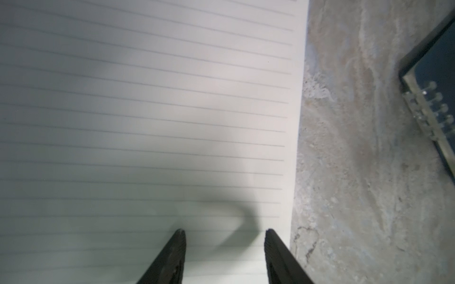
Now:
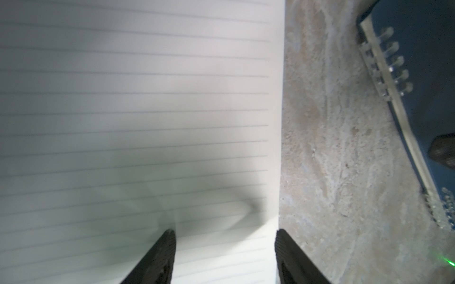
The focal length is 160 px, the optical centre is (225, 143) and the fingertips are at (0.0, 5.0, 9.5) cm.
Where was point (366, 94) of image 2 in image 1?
[412, 134]
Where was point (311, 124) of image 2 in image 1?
[365, 161]
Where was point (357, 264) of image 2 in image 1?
out of view
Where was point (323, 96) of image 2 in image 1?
[375, 136]
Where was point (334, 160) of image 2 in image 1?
[388, 194]
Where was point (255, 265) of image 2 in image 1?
out of view
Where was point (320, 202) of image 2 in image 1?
[377, 235]
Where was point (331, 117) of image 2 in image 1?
[382, 154]
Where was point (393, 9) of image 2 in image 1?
[434, 65]
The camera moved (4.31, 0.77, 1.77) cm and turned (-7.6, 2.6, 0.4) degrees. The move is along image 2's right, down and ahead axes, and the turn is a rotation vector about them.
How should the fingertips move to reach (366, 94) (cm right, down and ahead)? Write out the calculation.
Match in image 1: (412, 134)
Lens distortion: small
Corrected for the turn = (412, 134) rotated by (7.6, -2.6, -0.4) degrees = (398, 112)
Disparity in x = 398 - 366 = 32 px
Pixels from centre = 398 - 225 = 173 px
Depth = (focal length * move right - pixels from centre * move ahead) / disparity = (160 * 4.31 - 173 * 1.77) / 32 = (689.6 - 306.21) / 32 = 383.39 / 32 = 12.0 cm
Right of the camera ~ 10.7 cm
Down from the camera ~ -3.5 cm
From the fingertips = (right, down, depth) - fingertips = (10.7, -3.5, 12.0) - (0.0, 5.0, 9.5) = (10.7, -8.5, 2.5) cm
If I closed now, would that point be between the fingertips? no
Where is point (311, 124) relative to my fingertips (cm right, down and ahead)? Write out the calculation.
Match in image 1: (365, 161)
Lens distortion: small
Corrected for the turn = (365, 161) rotated by (7.6, -2.6, -0.4) degrees = (352, 139)
Disparity in x = 352 - 311 = 41 px
Pixels from centre = 352 - 225 = 127 px
Depth = (focal length * move right - pixels from centre * move ahead) / disparity = (160 * 4.31 - 127 * 1.77) / 41 = (689.6 - 224.79) / 41 = 464.81 / 41 = 11.3 cm
Right of the camera = (x - centre x) * depth / focal length = (311 - 225) * 11.3 / 160 = 6.1 cm
Down from the camera = (y - centre y) * depth / focal length = (124 - 143) * 11.3 / 160 = -1.3 cm
From the fingertips = (right, down, depth) - fingertips = (6.1, -1.3, 11.3) - (0.0, 5.0, 9.5) = (6.1, -6.3, 1.8) cm
If I closed now, would that point be between the fingertips? no
